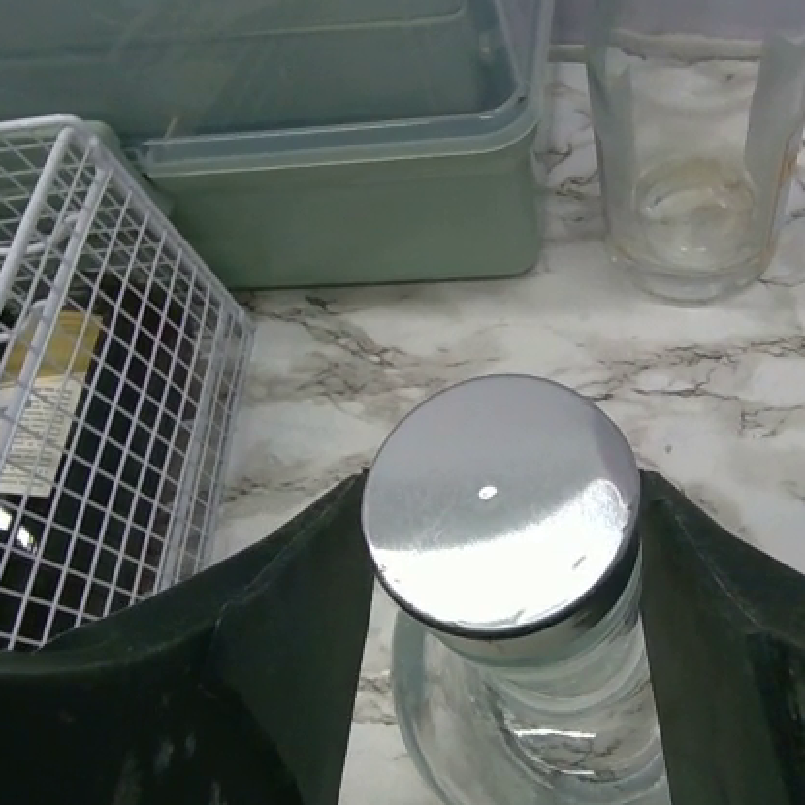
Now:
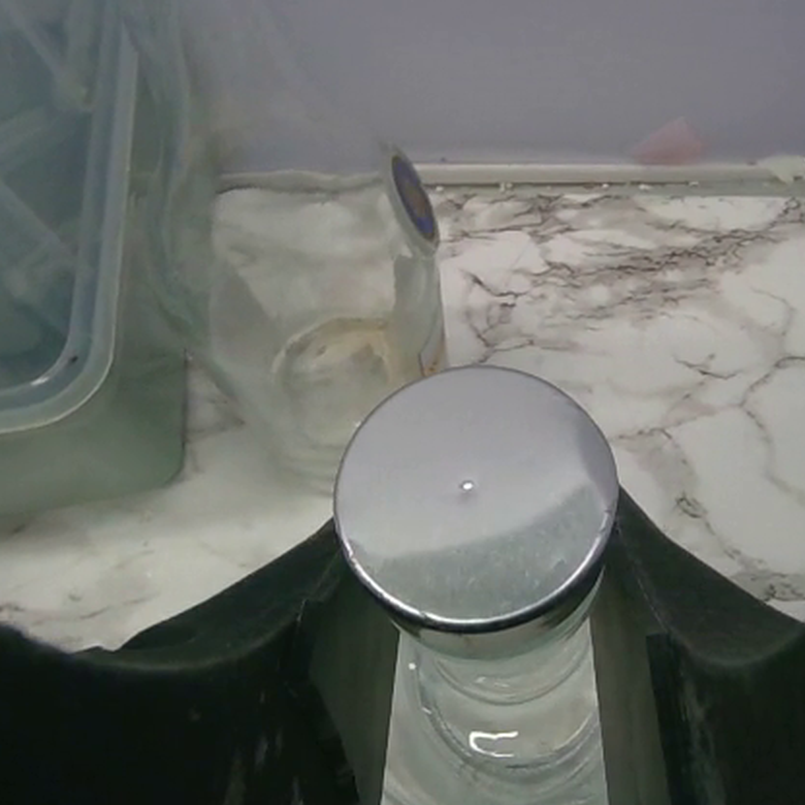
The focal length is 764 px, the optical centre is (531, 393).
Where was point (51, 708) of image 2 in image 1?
on the gripper
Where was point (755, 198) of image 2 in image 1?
out of view
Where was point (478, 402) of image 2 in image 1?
moved
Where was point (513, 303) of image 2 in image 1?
out of view
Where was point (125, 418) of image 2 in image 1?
[528, 179]
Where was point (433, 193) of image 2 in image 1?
hidden
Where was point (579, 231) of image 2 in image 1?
out of view
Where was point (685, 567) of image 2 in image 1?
on the gripper
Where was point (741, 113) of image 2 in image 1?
out of view
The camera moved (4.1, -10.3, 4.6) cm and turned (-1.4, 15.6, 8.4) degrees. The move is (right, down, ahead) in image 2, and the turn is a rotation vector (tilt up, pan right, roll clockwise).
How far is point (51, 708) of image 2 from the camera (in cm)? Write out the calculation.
Match in image 1: it moves with the camera, so can't triangulate
Depth by eye ≈ 4.2 cm
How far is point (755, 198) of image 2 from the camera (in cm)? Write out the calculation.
Match in image 1: out of view, so can't triangulate
Depth by eye ≈ 42.1 cm
